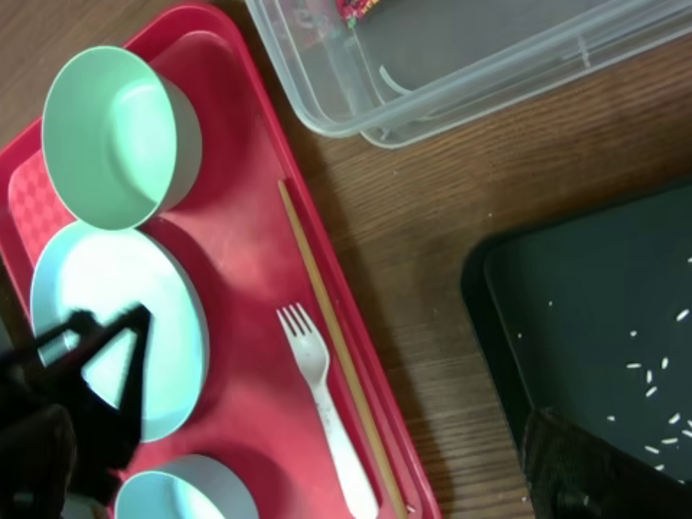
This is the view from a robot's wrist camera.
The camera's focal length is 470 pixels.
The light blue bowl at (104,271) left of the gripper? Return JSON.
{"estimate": true}
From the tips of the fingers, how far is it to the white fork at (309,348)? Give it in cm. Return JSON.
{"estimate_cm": 21.9}
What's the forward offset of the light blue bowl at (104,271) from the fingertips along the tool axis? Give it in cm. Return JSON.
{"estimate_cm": 27.2}
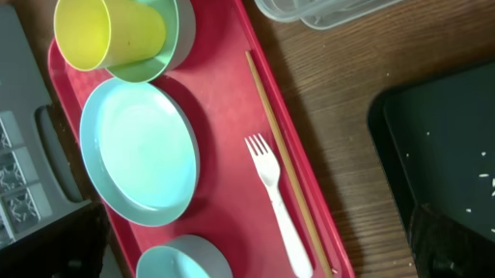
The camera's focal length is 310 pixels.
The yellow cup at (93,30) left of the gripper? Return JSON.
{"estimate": true}
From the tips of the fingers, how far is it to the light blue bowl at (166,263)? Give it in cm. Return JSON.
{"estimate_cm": 34.0}
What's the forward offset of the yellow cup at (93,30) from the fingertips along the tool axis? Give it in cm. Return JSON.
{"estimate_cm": 23.9}
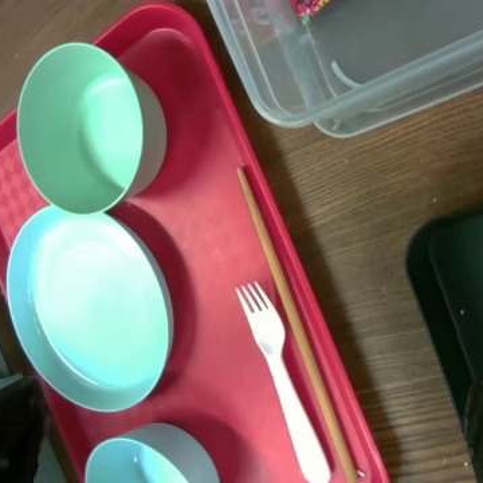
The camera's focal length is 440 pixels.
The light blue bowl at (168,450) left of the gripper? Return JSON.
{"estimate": true}
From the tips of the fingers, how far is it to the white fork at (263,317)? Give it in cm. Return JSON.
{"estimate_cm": 21.9}
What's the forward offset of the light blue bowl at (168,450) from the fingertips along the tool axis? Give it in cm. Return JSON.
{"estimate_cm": 16.8}
